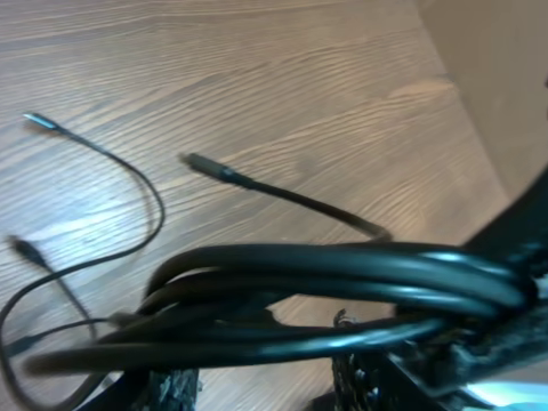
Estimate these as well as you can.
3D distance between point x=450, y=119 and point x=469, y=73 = 12.2 centimeters
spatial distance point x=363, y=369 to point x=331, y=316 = 50.7 centimeters
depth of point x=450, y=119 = 83.4 centimeters
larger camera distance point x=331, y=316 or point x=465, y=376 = point x=331, y=316
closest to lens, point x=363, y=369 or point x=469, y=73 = point x=363, y=369
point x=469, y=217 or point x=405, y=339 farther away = point x=469, y=217
